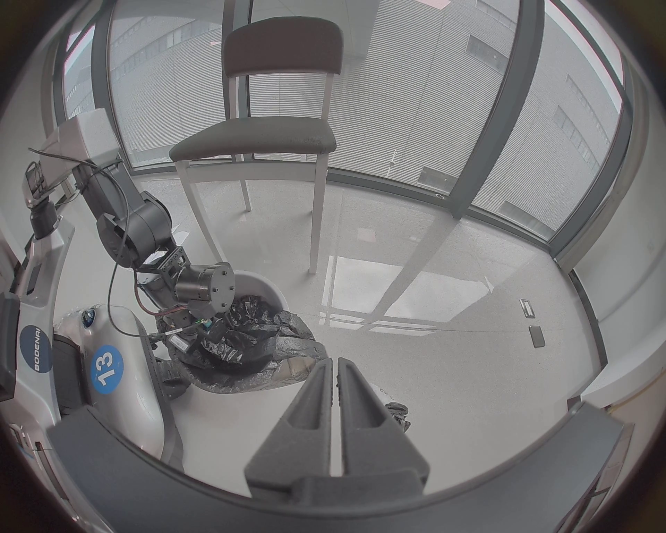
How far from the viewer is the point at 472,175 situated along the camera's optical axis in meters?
0.868

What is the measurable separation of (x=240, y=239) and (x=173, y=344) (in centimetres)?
57.1

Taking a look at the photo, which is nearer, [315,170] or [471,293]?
[315,170]

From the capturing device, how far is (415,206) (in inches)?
42.12

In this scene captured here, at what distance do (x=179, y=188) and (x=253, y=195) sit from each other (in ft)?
1.949

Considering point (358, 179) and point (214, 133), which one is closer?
point (214, 133)

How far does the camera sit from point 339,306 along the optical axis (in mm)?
589

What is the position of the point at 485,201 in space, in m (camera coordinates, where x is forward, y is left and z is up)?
(1.061, -1.162, 0.499)

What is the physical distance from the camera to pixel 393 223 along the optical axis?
0.909 meters

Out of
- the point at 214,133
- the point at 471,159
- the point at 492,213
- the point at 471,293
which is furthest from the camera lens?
the point at 492,213

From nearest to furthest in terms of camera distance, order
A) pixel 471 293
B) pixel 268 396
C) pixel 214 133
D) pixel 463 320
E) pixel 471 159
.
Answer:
pixel 214 133, pixel 268 396, pixel 463 320, pixel 471 293, pixel 471 159

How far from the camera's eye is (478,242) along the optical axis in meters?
0.950

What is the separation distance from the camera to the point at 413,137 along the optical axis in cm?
87.1

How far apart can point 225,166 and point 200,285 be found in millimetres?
290

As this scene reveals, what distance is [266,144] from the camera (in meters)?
0.290

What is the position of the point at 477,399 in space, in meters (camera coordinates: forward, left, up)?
(0.415, -0.491, -0.450)

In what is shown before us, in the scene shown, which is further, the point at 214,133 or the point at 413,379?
the point at 413,379

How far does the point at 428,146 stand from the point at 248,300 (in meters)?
1.238

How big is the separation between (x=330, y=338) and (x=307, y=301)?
0.143 m

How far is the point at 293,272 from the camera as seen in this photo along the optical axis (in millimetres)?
645

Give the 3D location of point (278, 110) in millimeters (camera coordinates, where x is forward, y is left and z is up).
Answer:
(816, 315, 910)

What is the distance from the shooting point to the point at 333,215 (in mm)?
883

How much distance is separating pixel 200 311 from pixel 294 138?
0.335 meters
